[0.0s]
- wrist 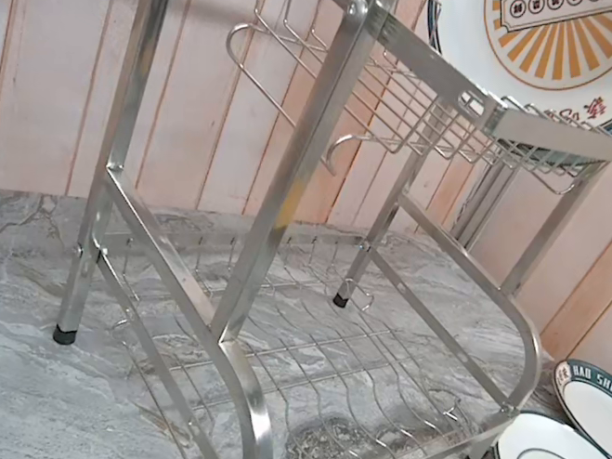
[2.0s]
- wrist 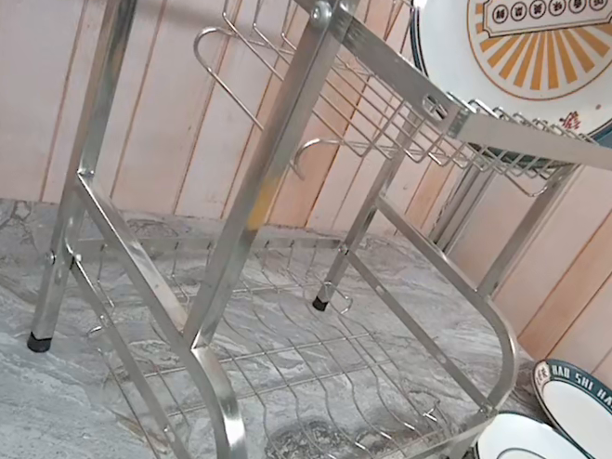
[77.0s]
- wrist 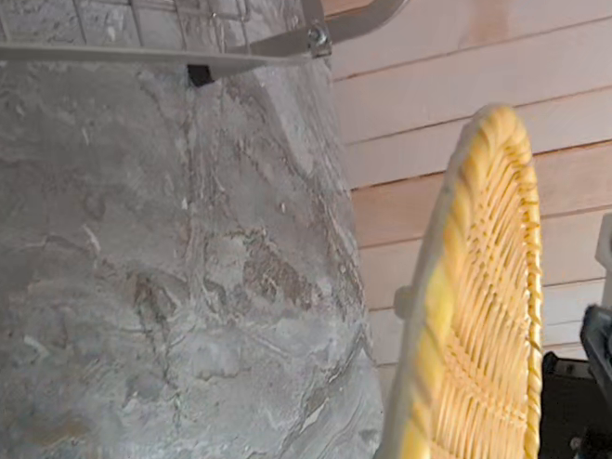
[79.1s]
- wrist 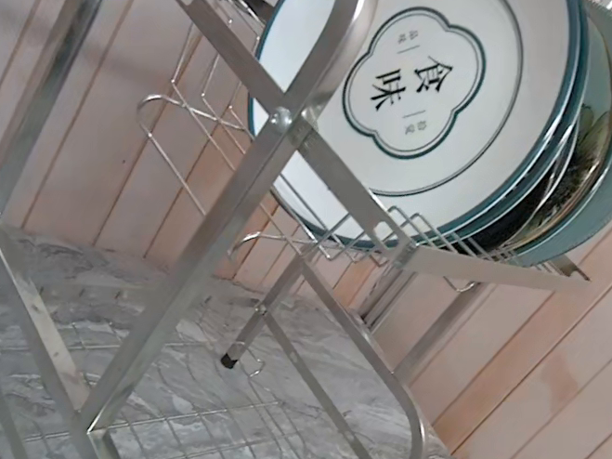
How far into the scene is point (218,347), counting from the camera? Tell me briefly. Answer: Along the camera's viewing axis, point (218,347) is 71.6 cm out.
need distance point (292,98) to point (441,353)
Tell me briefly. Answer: The segment joining point (292,98) and point (441,353) has a length of 79.1 cm.
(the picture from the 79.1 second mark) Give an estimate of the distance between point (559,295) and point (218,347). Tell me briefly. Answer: The direct distance between point (559,295) and point (218,347) works out to 48.9 cm.
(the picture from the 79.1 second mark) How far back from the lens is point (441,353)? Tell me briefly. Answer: The depth of point (441,353) is 97.7 cm.
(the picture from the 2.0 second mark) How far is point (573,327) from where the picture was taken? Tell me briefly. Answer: Point (573,327) appears at a camera distance of 88.8 cm.
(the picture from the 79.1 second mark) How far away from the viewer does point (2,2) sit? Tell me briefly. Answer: The estimated depth of point (2,2) from the camera is 58.5 cm.
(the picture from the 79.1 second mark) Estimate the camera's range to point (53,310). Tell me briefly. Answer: The camera sees point (53,310) at a depth of 60.7 cm.
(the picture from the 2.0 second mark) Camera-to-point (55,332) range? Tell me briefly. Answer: Point (55,332) has a depth from the camera of 52.4 cm.
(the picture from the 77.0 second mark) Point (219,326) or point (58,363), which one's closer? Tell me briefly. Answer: In the depth comparison of point (58,363) and point (219,326), the closer one is point (58,363).
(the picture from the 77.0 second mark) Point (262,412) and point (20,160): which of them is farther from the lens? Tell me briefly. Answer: As for point (262,412) and point (20,160), the farther away is point (262,412).
